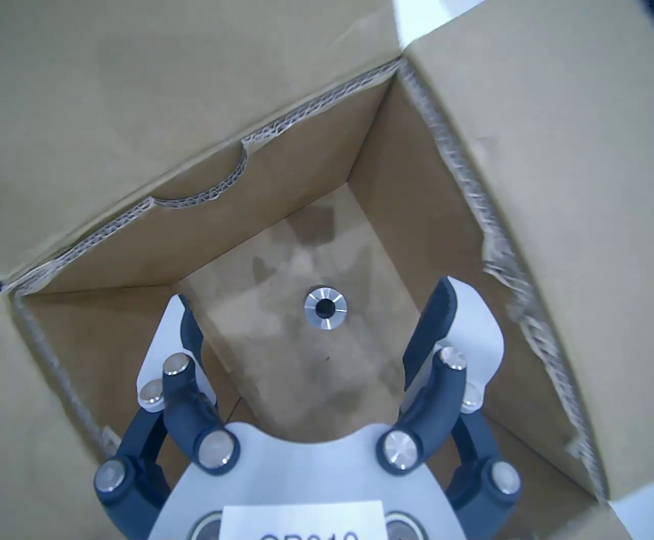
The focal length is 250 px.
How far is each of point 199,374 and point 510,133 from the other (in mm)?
176

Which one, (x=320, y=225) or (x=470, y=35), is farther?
(x=320, y=225)

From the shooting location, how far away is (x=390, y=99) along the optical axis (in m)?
0.14

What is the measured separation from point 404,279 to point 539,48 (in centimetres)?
20.8

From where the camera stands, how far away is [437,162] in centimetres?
13.8

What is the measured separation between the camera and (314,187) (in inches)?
9.19

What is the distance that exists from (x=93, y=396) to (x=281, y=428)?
7.89 inches

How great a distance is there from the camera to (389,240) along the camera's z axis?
259 mm

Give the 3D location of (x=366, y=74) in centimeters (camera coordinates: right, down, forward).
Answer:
(2.3, -10.1, 12.1)

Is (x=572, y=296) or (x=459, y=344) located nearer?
(x=459, y=344)

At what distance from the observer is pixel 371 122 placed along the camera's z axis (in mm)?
170

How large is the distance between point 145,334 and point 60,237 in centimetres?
10.6

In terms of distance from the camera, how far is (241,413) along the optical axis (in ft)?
0.85

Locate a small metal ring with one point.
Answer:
(326, 309)

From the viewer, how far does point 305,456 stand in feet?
0.20

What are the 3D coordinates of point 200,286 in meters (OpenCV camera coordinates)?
(-0.132, 0.017, 0.269)

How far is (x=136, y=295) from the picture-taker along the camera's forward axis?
203 millimetres

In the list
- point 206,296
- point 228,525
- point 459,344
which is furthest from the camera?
point 206,296
